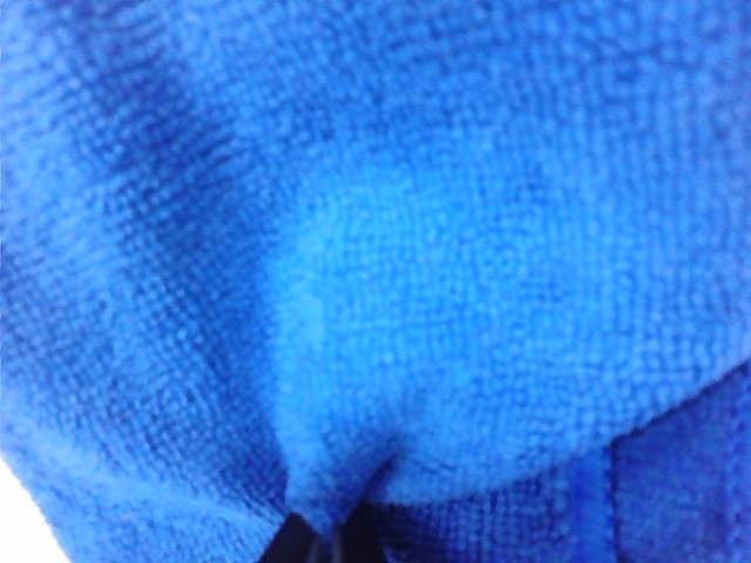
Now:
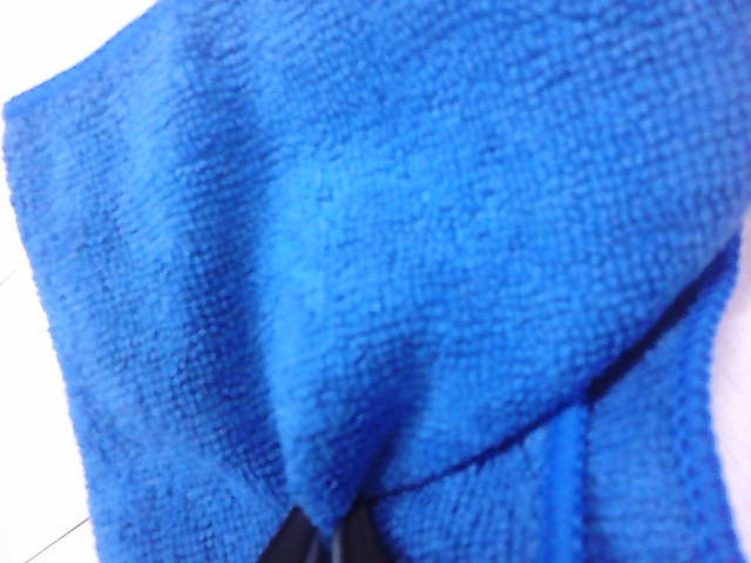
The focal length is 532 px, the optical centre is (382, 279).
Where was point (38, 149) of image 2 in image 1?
out of view
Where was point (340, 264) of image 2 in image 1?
moved
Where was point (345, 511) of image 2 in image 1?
on the gripper
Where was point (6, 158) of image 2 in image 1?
out of view
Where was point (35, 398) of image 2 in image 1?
out of view
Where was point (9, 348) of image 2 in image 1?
out of view
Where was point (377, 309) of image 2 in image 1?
moved
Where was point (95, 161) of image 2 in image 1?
out of view
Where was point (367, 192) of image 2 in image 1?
moved
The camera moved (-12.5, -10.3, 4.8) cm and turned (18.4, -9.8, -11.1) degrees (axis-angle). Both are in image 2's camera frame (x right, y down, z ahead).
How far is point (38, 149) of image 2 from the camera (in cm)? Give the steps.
Same point in image 1: out of view, so can't triangulate
Estimated depth ≈ 11.4 cm
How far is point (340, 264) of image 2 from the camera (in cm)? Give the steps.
Same point in image 1: it moved, so can't triangulate
Estimated depth ≈ 8.8 cm
